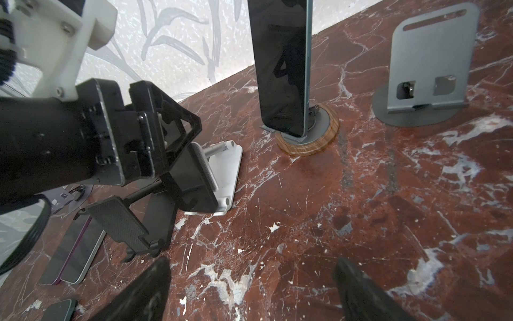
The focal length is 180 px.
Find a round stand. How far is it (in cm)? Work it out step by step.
Pixel: (321, 134)
Opposite edges: (283, 151), (336, 115)
Apparent size = √((336 - 283)² + (151 - 115)²) = 64 px
True size ≈ 8.7 cm
Distance from the camera = focal length × true size / apparent size = 180 × 8.7 / 64 = 24.5 cm
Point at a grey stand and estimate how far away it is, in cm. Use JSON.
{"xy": [421, 98], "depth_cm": 18.5}
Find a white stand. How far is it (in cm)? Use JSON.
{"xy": [221, 167], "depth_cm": 29.6}
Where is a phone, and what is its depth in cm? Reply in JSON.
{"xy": [280, 19], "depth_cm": 16.5}
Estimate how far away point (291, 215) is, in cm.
21.7
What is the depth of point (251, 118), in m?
0.352
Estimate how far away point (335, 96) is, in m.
0.286
